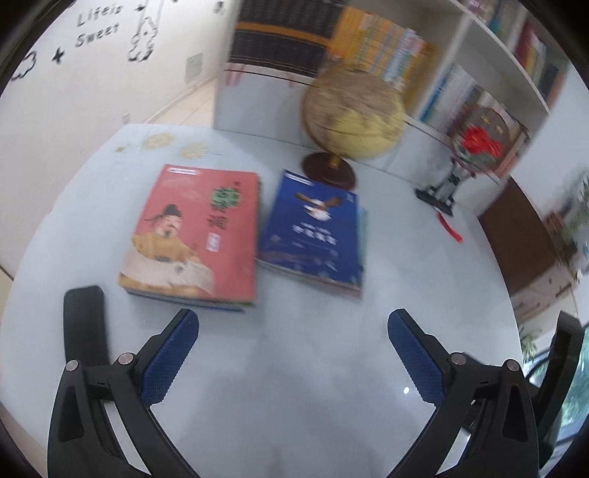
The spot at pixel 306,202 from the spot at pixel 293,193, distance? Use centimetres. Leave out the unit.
2.9
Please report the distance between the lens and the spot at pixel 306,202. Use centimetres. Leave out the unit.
41.2
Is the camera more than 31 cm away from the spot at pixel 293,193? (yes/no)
Yes
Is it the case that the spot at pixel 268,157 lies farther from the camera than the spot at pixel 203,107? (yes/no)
No
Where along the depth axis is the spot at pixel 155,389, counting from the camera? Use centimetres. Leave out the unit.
6.2
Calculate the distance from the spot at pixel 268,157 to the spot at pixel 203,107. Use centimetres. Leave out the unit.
229.7
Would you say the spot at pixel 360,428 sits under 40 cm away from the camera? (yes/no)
Yes
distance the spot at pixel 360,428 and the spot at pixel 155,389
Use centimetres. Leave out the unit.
28.4
